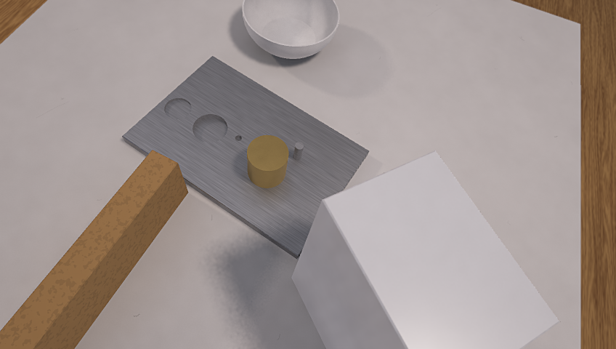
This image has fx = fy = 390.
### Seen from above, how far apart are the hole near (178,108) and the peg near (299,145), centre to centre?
13 cm.

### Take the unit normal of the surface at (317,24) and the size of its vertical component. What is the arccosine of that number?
43 degrees.

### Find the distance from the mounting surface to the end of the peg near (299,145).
2 cm.

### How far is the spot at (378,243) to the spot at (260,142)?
19 cm.

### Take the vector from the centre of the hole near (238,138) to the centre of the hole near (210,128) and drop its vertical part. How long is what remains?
3 cm.

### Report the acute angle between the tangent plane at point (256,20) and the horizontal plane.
47 degrees.

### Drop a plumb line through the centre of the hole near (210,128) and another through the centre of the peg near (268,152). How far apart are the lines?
7 cm.

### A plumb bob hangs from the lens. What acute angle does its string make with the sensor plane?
62 degrees.

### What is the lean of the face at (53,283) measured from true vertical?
90 degrees.

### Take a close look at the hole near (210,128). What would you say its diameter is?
3 cm.

